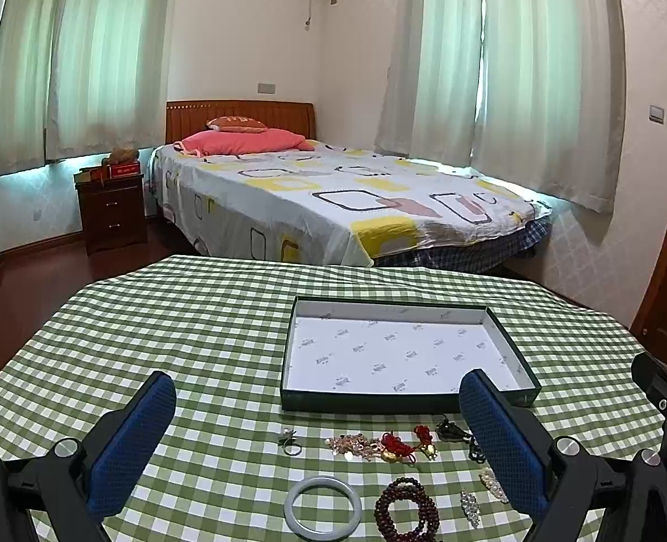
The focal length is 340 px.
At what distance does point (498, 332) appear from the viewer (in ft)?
1.647

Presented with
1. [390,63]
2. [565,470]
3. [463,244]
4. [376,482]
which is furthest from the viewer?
[390,63]

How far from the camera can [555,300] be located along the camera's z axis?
2.368 feet

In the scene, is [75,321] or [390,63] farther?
[390,63]

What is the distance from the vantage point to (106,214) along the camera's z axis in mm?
1819

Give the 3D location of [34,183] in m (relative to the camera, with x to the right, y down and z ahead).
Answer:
(-2.045, -0.624, 1.642)

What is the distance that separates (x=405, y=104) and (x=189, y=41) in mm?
1688

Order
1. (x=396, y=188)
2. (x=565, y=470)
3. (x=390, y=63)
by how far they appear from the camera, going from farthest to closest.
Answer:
(x=390, y=63) > (x=396, y=188) > (x=565, y=470)

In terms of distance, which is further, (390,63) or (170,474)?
(390,63)

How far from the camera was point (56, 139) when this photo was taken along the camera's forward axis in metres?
1.574

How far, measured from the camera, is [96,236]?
182.6cm

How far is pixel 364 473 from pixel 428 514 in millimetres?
79

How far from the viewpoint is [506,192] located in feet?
5.399

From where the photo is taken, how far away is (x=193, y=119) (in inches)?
88.79

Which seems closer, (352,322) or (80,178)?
(352,322)

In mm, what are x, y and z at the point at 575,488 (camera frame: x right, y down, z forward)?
(53, 46, 49)

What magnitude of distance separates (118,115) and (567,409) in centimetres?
265.2

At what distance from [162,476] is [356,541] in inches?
7.55

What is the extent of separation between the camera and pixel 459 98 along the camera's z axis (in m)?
1.791

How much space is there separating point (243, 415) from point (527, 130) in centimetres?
188.0

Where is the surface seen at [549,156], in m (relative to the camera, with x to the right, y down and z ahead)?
(1.128, -0.601, 1.468)

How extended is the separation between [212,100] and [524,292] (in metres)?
2.525

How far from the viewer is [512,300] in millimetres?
693
